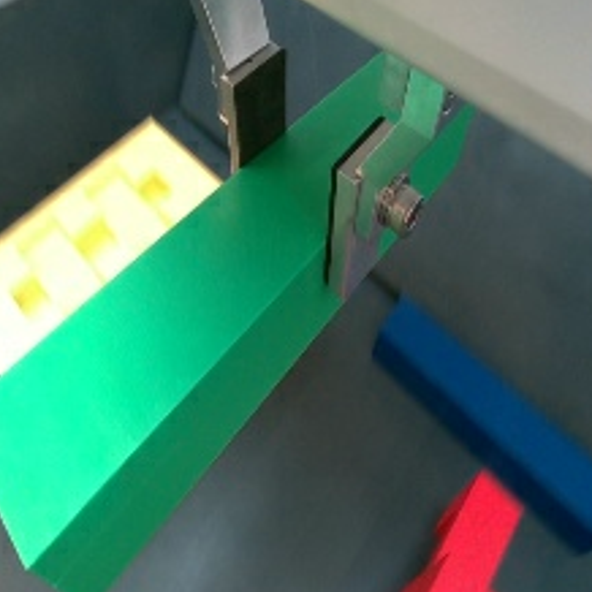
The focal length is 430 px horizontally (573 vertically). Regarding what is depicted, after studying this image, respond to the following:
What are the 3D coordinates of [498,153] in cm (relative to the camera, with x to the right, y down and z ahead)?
(17.7, -9.4, 38.0)

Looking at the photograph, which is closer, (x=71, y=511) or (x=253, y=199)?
(x=71, y=511)

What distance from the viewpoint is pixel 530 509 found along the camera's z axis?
0.345 metres

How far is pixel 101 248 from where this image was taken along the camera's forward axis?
38.1cm

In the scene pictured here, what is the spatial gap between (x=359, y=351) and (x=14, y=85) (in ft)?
1.272

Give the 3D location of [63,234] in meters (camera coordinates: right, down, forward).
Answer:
(-0.217, -0.043, 0.386)

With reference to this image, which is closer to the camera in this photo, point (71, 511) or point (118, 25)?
point (71, 511)

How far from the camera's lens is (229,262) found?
0.133 meters

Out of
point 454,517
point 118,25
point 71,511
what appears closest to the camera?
point 71,511

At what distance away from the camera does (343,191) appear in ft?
0.391

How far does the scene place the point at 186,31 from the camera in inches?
20.63

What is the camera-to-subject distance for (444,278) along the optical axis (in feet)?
1.339

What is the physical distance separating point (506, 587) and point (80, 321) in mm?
339

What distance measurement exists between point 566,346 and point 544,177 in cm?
10.8

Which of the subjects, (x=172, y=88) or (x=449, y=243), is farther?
(x=172, y=88)

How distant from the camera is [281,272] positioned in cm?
13.2

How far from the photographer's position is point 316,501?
341 mm

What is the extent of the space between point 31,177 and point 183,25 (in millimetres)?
224

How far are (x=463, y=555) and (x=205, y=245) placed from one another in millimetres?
230

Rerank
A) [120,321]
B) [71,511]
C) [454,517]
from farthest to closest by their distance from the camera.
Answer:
[454,517] → [120,321] → [71,511]

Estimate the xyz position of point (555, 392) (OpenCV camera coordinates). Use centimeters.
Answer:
(22.4, 6.3, 37.1)

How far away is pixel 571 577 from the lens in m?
0.326

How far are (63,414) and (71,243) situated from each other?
0.318m
